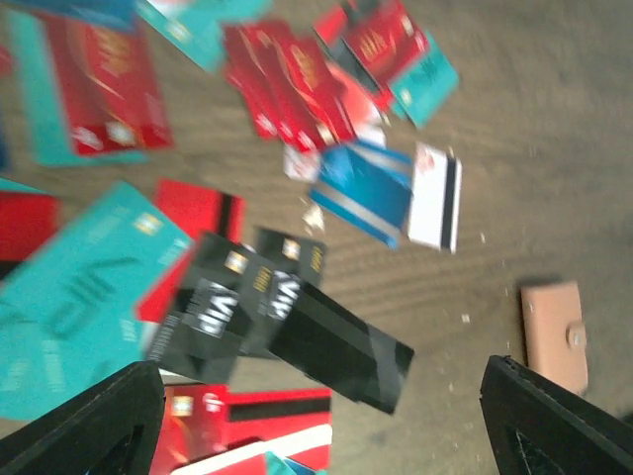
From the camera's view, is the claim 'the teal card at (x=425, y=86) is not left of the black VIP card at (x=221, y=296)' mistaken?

No

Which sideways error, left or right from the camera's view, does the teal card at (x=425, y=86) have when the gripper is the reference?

Right

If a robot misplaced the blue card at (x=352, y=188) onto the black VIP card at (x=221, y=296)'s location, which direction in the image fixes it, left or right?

Right

